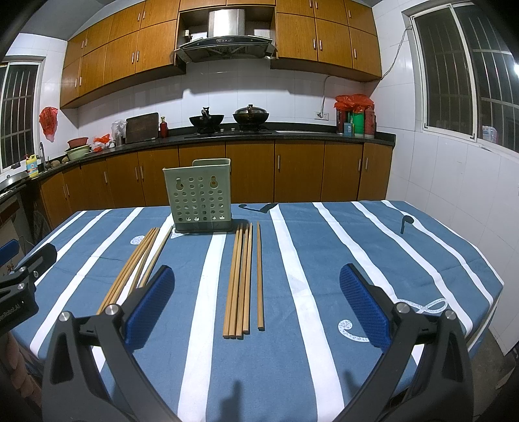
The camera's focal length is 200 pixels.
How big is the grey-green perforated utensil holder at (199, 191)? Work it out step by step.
Actual span ≈ 15.8 cm
Edge pixels: (196, 159), (199, 231)
Span in pixels = √((199 - 196)² + (231 - 159)²) = 72 px
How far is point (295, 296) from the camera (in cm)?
25.6
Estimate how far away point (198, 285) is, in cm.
27.4
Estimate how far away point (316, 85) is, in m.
1.789
